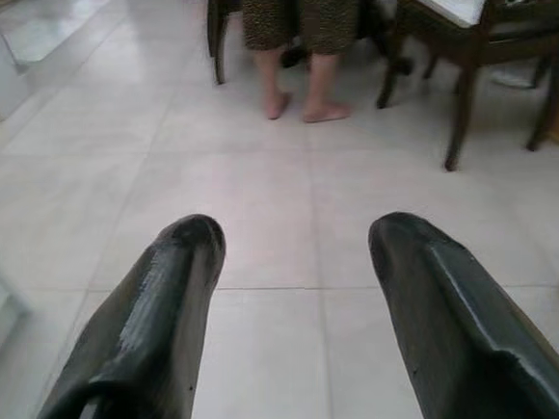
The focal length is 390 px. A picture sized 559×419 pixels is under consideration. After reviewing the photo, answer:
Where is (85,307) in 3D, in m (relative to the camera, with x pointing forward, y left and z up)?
(0.908, 0.456, -0.231)

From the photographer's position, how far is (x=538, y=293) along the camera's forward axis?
0.896 metres

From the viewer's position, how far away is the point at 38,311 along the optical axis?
903mm

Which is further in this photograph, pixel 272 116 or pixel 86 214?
pixel 272 116

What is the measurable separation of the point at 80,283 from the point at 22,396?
25.7cm

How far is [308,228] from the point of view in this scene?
1046 mm

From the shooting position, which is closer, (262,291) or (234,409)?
(234,409)

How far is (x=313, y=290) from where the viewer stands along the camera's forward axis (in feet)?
3.029

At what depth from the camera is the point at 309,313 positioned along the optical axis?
34.86 inches

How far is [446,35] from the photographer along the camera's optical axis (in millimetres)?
1023

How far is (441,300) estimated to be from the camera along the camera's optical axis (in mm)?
68

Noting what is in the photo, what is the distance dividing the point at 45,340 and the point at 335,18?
3.688ft

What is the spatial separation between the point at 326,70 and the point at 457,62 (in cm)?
39.3

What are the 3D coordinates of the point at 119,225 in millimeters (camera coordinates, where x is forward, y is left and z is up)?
(1074, 446, -46)

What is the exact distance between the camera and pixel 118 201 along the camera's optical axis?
1.141m

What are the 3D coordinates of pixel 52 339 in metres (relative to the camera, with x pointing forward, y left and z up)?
(0.861, 0.506, -0.290)

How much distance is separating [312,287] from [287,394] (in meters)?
0.247

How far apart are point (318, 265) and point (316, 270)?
0.014 m

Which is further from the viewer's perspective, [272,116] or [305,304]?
[272,116]

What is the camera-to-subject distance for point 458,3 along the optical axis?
111.7cm

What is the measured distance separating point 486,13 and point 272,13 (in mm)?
582

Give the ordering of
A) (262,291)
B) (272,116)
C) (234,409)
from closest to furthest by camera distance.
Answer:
(234,409) < (262,291) < (272,116)

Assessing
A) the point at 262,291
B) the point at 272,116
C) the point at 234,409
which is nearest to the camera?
the point at 234,409
